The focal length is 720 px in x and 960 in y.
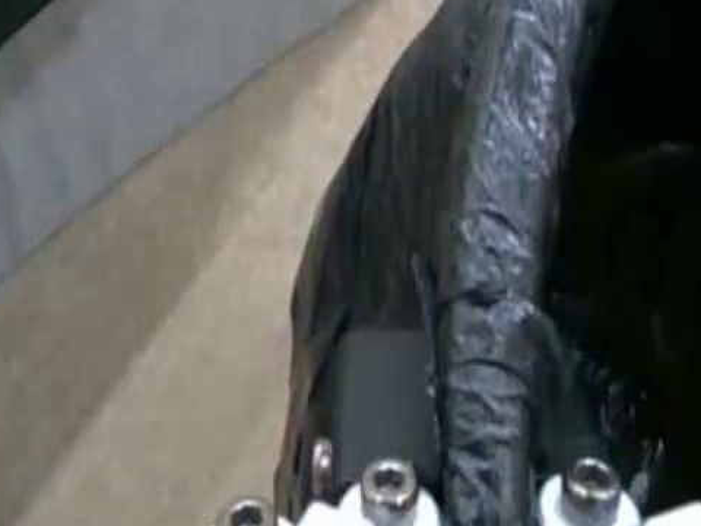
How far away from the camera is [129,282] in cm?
55.9

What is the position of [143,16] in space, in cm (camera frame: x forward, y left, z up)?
(52.2, 14.6, 13.1)

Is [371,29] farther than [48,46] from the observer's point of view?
Yes

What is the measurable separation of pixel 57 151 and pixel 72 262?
73 millimetres

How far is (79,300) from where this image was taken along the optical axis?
54.7 cm

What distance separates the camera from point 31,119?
19.19 inches

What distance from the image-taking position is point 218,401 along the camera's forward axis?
518 mm

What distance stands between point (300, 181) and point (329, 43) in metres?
0.142

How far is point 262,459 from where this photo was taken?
50.0cm

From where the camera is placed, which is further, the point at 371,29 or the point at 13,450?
the point at 371,29

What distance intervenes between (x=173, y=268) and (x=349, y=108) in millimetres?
205

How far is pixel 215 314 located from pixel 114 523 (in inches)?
5.48

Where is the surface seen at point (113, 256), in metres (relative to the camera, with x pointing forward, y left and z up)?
(0.569, 0.185, 0.003)

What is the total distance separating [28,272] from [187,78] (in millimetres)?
169

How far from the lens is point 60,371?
51.8 cm

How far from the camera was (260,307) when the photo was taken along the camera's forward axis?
0.559 metres

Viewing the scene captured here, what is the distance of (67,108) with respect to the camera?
0.510m

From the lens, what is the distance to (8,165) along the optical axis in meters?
0.492

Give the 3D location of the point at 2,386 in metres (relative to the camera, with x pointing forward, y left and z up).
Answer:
(0.509, 0.245, -0.066)

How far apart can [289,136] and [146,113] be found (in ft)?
0.423
